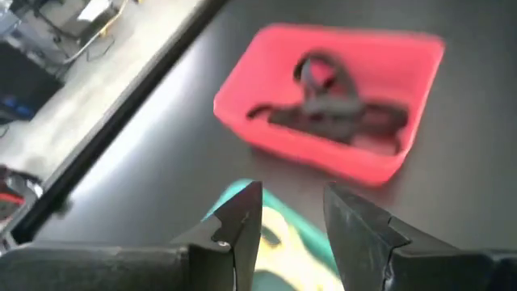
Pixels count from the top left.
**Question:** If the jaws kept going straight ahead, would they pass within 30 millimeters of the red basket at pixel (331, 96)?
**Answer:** No.

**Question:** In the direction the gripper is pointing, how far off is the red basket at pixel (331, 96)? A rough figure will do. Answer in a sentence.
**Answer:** The axial distance from the jaws to the red basket at pixel (331, 96) is 7 inches.

